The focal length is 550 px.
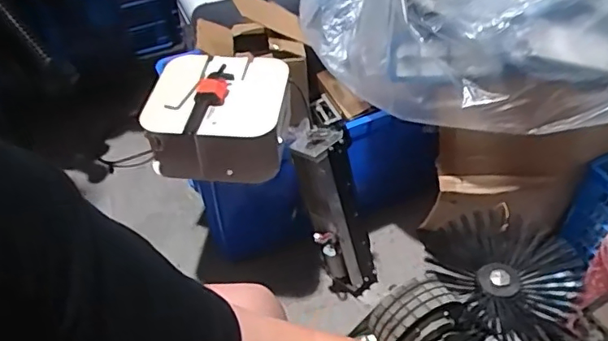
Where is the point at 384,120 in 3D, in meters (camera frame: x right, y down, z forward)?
(0.165, -0.102, 1.126)

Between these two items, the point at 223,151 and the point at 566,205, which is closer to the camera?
the point at 223,151

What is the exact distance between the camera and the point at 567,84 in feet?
3.047

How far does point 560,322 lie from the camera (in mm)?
778

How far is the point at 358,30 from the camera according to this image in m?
1.209

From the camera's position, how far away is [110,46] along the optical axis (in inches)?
61.38

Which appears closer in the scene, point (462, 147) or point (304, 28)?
point (462, 147)

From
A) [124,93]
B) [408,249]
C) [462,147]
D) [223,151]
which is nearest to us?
[223,151]

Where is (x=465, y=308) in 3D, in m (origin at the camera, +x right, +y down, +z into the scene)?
(0.227, 0.195, 0.776)

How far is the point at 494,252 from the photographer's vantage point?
34.00 inches

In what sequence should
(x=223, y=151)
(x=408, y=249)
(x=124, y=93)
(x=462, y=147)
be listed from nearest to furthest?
1. (x=223, y=151)
2. (x=462, y=147)
3. (x=408, y=249)
4. (x=124, y=93)

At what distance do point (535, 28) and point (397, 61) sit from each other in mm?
240

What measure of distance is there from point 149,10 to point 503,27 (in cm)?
101.5

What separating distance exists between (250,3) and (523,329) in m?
0.933

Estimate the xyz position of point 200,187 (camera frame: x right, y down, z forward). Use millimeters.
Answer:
(-257, 41, 1367)

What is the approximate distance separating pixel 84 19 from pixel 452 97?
1.038 m

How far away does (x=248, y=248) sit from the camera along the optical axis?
1.284m

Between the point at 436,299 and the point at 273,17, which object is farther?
the point at 273,17

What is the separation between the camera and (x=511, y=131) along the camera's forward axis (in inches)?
39.42

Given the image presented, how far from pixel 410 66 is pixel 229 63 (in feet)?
1.120

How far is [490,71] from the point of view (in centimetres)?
96.2

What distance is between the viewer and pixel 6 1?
4.015ft

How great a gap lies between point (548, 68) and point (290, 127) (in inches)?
20.73
